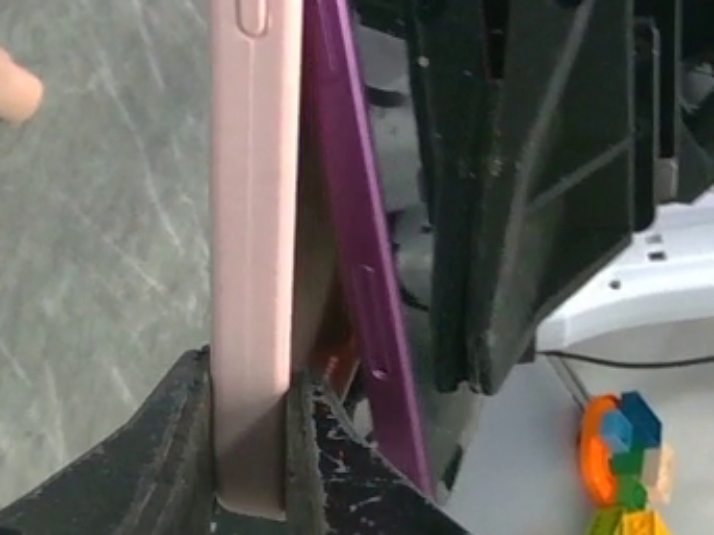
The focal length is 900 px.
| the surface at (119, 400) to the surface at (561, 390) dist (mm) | 658 |
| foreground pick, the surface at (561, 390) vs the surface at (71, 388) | surface at (71, 388) |
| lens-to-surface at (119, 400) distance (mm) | 421 |
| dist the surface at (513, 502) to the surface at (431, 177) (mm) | 679 |
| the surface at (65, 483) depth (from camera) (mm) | 89 |
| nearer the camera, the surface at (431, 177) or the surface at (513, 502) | surface at (431, 177) |
